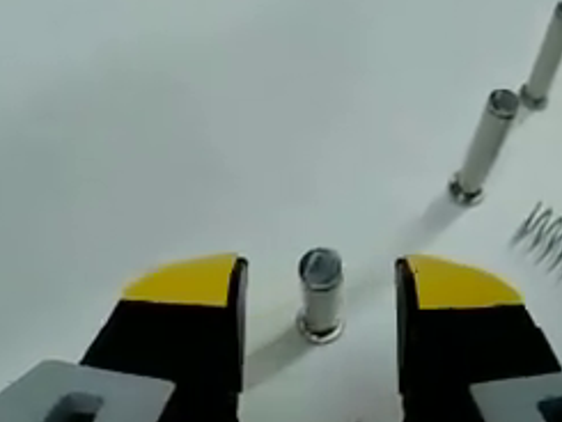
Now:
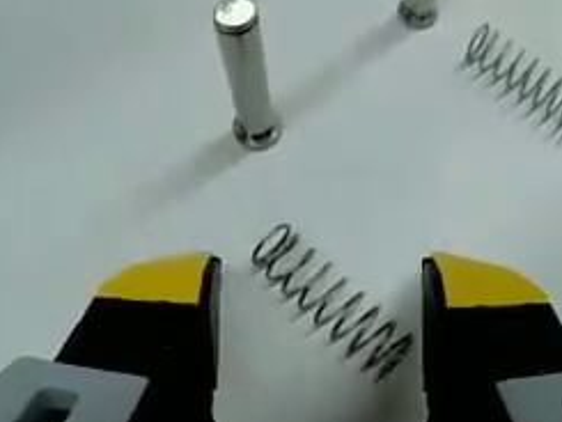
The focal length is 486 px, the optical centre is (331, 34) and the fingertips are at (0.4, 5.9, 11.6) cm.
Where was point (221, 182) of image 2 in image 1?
[287, 375]
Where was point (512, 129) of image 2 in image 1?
[558, 300]
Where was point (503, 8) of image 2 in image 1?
[547, 171]
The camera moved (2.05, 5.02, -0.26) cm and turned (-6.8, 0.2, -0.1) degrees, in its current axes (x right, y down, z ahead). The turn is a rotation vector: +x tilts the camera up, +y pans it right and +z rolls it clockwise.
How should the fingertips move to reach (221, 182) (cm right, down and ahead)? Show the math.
In image 1: (287, 375)
Lens distortion: too large to triangulate
Depth: about 15.0 cm
Right of the camera: about -3.6 cm
Down from the camera: about 4.8 cm
Offset = (right, down, depth) - fingertips = (-3.6, 4.8, 15.0) - (0.4, 5.9, 11.6) = (-4.0, -1.1, 3.4) cm
Between the fingers? no
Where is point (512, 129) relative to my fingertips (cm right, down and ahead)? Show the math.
In image 1: (558, 300)
Lens distortion: too large to triangulate
Depth: about 16.4 cm
Right of the camera: about 6.5 cm
Down from the camera: about 3.4 cm
Offset = (right, down, depth) - fingertips = (6.5, 3.4, 16.4) - (0.4, 5.9, 11.6) = (6.1, -2.5, 4.8) cm
Between the fingers? no
